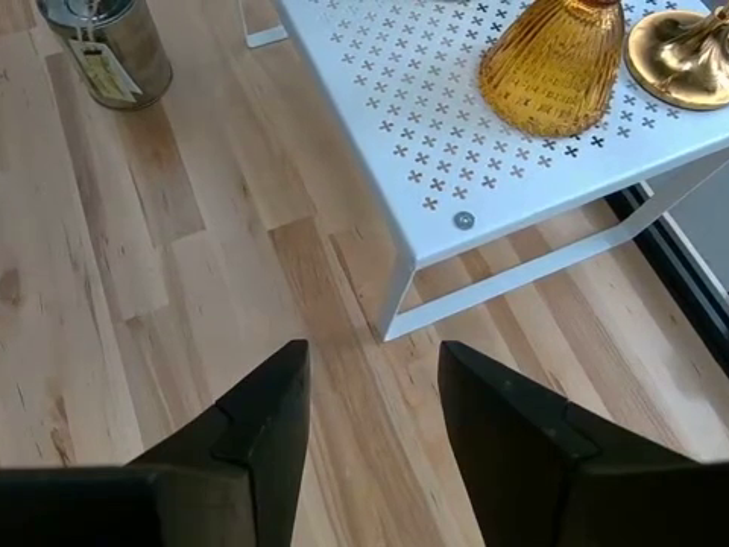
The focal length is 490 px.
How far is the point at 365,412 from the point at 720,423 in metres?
0.26

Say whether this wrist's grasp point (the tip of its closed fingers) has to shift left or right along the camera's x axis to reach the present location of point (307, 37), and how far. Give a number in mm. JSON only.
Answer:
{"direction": "left", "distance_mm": 36}

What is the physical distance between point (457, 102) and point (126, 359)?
0.28 metres

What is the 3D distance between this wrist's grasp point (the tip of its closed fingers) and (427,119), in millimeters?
178

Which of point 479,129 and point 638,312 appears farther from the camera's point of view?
point 638,312

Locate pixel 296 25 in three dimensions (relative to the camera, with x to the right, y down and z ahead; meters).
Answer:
(-0.038, -0.138, 0.274)

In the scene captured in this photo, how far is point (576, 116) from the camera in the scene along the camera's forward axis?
0.25 meters

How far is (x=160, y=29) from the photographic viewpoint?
46.8 centimetres

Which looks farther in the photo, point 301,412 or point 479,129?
point 479,129

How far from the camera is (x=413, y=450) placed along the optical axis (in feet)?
1.12

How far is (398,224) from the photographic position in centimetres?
23.1

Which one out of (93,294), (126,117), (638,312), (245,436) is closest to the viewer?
(245,436)

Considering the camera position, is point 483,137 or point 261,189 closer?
point 483,137

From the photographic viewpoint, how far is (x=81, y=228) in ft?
1.25

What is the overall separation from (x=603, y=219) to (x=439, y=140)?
0.24 m

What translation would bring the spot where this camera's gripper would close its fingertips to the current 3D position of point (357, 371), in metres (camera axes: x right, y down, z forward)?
(-0.010, 0.052, 0.249)

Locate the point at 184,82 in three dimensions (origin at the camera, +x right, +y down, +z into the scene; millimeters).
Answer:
(-166, -175, 445)

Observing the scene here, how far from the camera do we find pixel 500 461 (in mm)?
77

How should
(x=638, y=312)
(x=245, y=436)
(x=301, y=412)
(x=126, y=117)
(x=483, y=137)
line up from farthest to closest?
1. (x=126, y=117)
2. (x=638, y=312)
3. (x=483, y=137)
4. (x=301, y=412)
5. (x=245, y=436)

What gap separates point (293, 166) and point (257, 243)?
7.8cm

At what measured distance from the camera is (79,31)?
34.5 cm

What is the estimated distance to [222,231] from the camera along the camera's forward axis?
39.1 cm

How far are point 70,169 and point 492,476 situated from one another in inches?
17.15

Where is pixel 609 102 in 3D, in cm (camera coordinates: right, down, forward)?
(12.8, -9.0, 26.6)

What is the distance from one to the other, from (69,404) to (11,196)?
18.5 cm

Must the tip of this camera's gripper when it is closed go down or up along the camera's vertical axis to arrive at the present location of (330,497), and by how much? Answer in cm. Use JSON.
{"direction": "down", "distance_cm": 12.9}

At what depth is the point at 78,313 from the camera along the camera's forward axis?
0.36m
